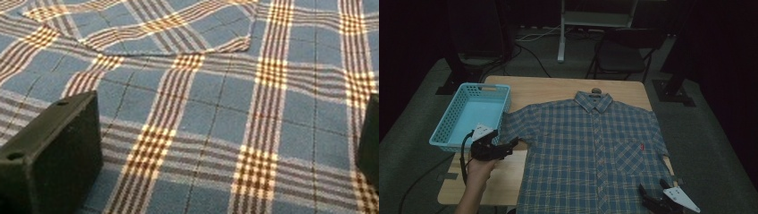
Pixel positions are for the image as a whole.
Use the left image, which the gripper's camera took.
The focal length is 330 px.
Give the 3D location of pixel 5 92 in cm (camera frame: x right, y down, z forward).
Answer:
(-6.6, -0.5, 12.0)

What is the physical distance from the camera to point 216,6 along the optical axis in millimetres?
159

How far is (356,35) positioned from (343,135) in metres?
0.058

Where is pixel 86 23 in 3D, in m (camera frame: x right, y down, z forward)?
(-0.047, -0.038, 0.151)

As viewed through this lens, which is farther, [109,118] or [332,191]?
[109,118]

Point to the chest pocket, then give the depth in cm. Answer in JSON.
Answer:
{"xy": [156, 6], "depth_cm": 16.0}

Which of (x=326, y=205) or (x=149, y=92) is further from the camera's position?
(x=149, y=92)

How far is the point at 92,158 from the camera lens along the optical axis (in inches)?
3.51

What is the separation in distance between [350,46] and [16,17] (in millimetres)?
149

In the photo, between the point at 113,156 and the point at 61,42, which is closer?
the point at 113,156

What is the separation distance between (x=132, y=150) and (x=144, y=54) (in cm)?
4.9

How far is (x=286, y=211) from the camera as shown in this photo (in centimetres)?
8.7

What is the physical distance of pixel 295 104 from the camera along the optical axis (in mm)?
115

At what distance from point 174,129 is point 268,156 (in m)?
0.030

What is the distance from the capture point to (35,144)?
6.5cm

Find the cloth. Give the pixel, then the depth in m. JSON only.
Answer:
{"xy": [225, 144], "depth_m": 0.103}

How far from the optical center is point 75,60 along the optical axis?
0.132m

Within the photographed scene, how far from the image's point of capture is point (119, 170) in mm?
98

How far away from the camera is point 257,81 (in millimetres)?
123
